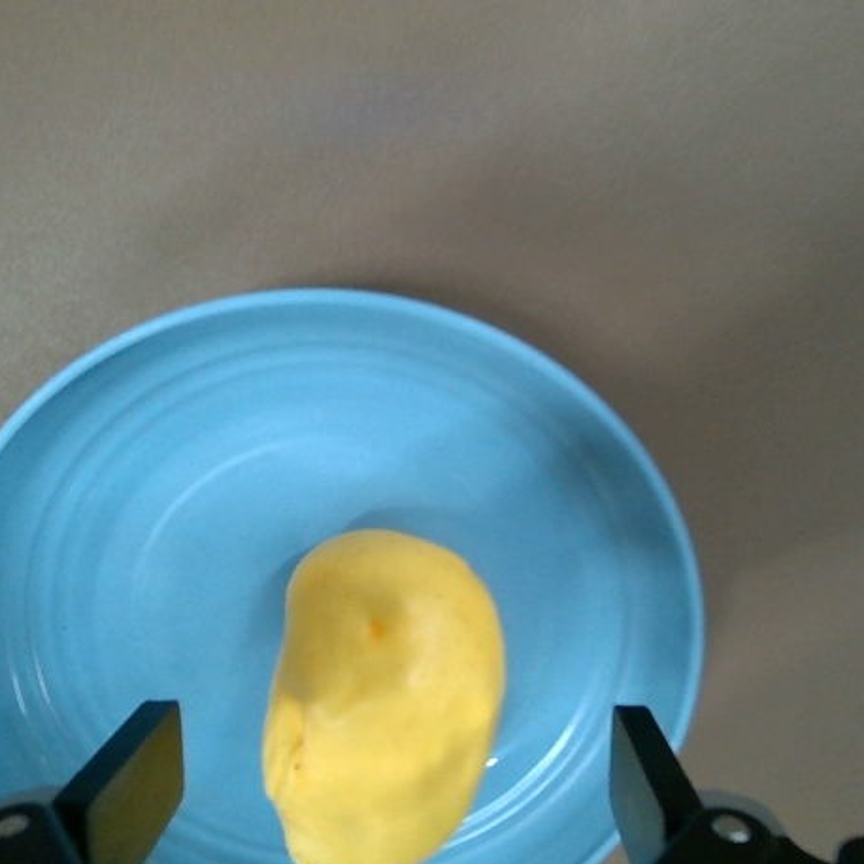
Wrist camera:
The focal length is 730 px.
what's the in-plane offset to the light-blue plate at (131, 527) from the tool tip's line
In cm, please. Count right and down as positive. -7.6, -3.6
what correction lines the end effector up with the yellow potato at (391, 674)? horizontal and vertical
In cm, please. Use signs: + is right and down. -0.3, -1.0
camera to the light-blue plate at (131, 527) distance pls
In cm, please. 19.7
